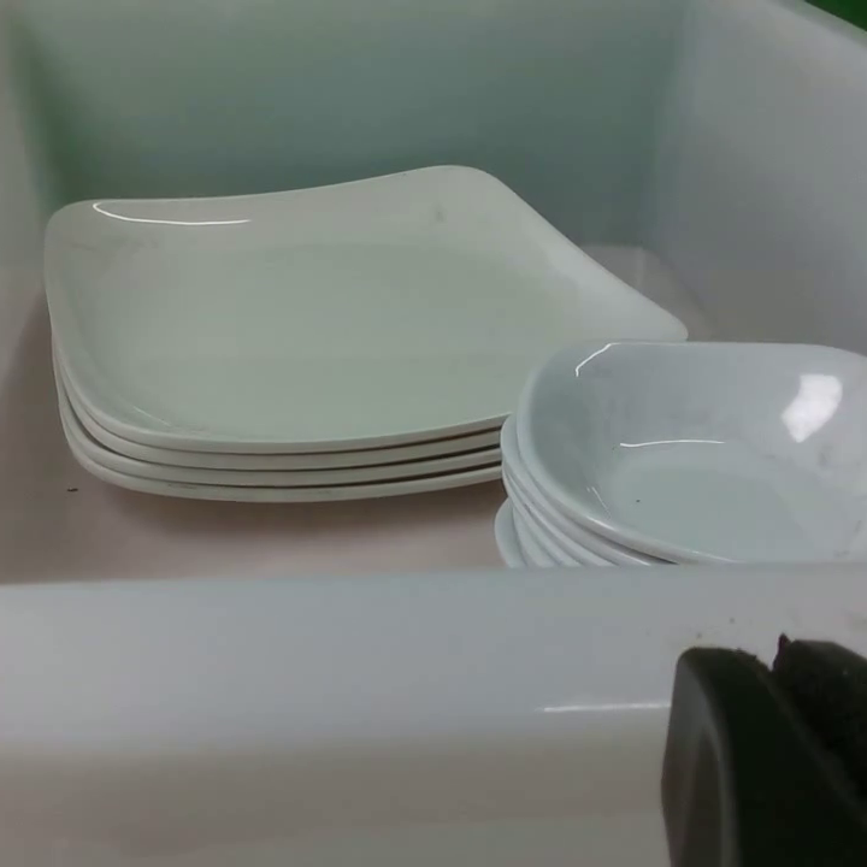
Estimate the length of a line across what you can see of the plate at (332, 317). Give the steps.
Actual size ≈ 23.3 cm
Edge pixels: (58, 341), (627, 286)
Apparent size = √((627 - 58)² + (341 - 286)²) = 572 px
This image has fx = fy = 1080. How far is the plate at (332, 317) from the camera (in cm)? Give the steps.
Distance = focal length · actual size / apparent size = 1080 · 23.3 / 572 = 44.0 cm
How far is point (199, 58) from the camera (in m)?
0.548
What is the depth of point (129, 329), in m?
0.465
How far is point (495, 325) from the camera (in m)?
0.471
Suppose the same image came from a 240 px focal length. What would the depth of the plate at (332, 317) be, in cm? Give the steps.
Distance = focal length · actual size / apparent size = 240 · 23.3 / 572 = 9.8 cm
